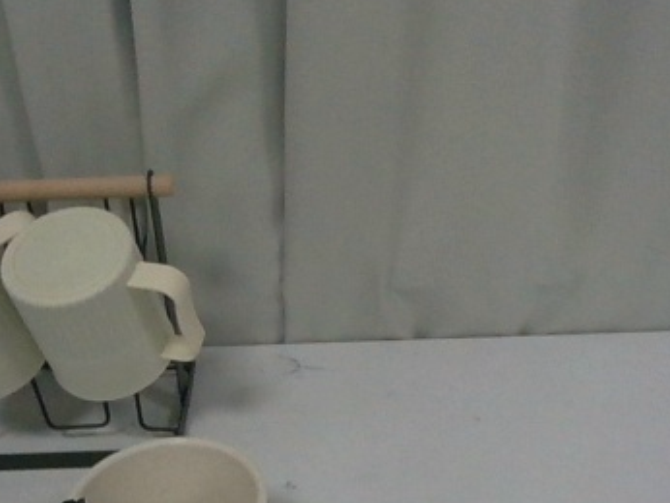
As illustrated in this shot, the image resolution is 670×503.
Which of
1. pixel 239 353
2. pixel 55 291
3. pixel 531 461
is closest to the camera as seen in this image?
pixel 55 291

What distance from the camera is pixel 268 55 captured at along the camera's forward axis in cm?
51.4

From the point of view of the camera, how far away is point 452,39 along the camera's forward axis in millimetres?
517

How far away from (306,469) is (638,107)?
334mm

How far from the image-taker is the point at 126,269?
419mm

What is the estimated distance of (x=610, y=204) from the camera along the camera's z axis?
0.584 m

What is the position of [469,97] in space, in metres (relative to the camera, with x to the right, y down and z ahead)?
(0.090, -0.103, 0.536)

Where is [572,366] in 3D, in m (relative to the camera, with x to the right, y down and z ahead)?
(0.188, 0.092, 0.610)

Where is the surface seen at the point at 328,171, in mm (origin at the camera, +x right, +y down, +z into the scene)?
(-5, -55, 550)

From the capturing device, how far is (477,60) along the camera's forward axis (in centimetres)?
52.4

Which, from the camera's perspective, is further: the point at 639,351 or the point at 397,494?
the point at 639,351

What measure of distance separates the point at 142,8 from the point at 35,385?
0.817 feet

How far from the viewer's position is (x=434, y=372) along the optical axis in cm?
60.4

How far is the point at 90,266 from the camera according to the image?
418 mm

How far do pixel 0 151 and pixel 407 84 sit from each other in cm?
28.1

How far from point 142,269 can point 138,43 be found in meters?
0.148

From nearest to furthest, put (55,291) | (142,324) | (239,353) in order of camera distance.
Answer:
(55,291) < (142,324) < (239,353)

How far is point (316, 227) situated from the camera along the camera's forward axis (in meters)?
0.575

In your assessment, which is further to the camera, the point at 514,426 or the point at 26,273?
the point at 514,426

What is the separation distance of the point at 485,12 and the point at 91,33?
0.247 metres

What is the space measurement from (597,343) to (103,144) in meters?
0.420

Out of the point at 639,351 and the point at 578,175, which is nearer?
the point at 578,175

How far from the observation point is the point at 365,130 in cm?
53.8
